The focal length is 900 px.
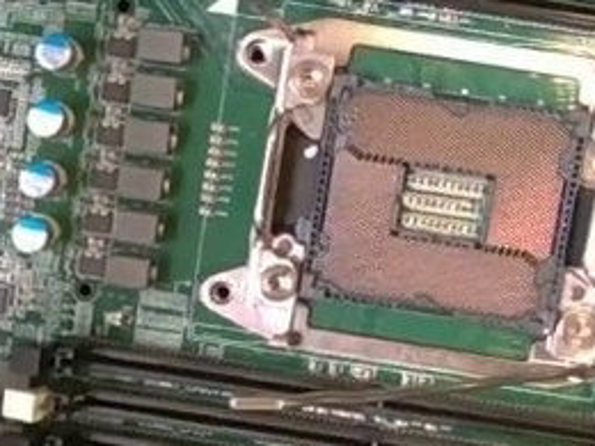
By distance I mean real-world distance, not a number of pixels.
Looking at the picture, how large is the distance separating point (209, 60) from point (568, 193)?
0.288 feet

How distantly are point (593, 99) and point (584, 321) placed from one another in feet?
0.167

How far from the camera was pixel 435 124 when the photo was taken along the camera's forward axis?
20.9 cm

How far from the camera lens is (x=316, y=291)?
0.209m

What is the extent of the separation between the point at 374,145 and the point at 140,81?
55 millimetres

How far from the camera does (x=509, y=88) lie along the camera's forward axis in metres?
0.209

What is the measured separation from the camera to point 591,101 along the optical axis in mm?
210

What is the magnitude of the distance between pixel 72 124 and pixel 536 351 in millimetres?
120

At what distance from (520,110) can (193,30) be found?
0.253 feet

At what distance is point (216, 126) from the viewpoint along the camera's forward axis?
0.690ft

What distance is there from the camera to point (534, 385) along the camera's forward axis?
0.691 ft

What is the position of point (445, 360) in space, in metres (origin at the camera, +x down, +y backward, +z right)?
(0.032, -0.211, 0.035)

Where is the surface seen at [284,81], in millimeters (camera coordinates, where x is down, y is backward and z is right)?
(-32, -205, -3)

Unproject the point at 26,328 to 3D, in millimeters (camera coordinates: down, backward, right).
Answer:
(25, -213, -65)

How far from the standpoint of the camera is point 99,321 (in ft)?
0.696

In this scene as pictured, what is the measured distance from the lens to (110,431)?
0.210 metres

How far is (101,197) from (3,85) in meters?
0.035

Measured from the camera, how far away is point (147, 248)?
211 mm
